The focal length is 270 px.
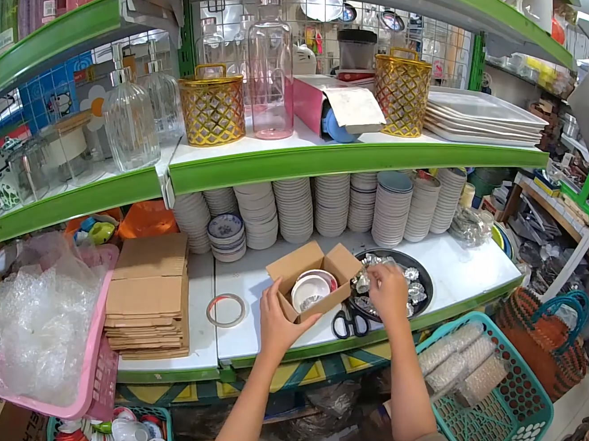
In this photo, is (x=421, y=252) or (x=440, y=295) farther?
(x=421, y=252)

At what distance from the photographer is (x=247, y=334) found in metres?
0.531

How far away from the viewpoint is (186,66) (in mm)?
519

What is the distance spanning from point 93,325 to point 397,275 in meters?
0.565

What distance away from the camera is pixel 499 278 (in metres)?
0.613

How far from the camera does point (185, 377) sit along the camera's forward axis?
1.475 ft

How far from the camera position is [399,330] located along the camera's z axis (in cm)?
42.2

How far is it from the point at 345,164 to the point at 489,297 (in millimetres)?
664

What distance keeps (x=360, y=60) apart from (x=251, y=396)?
0.709m

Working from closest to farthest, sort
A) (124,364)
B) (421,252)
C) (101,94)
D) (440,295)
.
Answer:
(101,94) → (124,364) → (440,295) → (421,252)

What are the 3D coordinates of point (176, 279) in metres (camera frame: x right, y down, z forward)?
(-0.222, 0.110, 0.472)

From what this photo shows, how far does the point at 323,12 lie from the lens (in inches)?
72.05

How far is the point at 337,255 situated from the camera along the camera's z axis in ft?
1.859

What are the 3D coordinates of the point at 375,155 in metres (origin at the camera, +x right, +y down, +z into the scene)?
(0.124, -0.101, 0.401)

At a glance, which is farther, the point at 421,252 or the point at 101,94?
the point at 421,252

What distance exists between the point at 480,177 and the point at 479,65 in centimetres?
243.7

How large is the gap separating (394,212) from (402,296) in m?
0.265

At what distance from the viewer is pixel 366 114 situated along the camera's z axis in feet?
1.157

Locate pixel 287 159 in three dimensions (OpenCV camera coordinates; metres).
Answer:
(-0.009, -0.083, 0.367)

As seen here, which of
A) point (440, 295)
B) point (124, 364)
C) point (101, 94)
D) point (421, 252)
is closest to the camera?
point (101, 94)

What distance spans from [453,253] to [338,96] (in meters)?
0.594

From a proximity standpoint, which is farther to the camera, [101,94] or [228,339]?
[228,339]

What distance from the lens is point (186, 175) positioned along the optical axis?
34.6 centimetres
